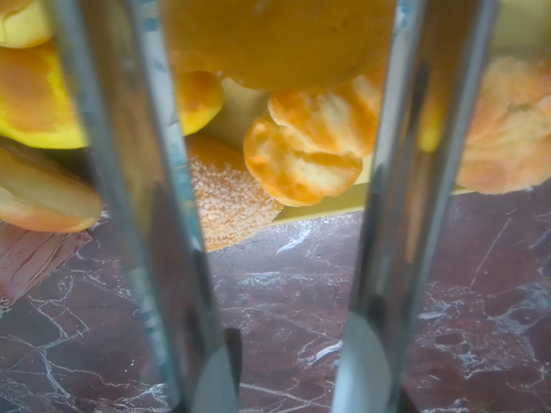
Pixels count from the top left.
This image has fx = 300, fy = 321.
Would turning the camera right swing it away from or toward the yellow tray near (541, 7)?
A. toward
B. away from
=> A.
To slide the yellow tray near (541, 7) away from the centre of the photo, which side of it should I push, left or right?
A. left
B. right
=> A.
